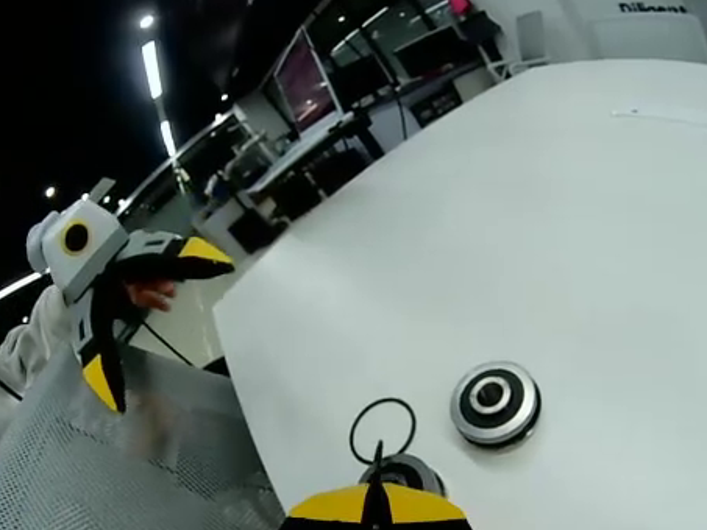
[request] Compare the point at x=262, y=360 with the point at x=587, y=423: which one is closer to the camera?
[reply] The point at x=587, y=423.
[request] Depth of the point at x=283, y=398 from the viewer?
[reply] Around 0.245 m.
[request] In this photo, does the point at x=281, y=370 lie less than 0.4 m from the point the shot was taken from? Reply YES or NO.
[reply] YES.
[request] Guess how far the point at x=500, y=275 is from the lens.
[reply] Around 0.215 m.
